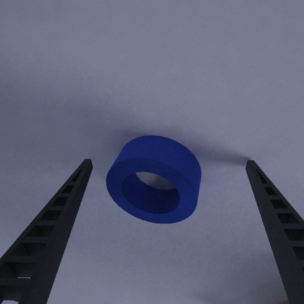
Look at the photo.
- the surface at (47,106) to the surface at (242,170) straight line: 0.11m
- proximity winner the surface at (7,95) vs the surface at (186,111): the surface at (186,111)
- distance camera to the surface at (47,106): 0.13m
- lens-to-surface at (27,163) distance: 0.17m
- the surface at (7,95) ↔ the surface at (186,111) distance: 0.10m
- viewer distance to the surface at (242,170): 0.12m
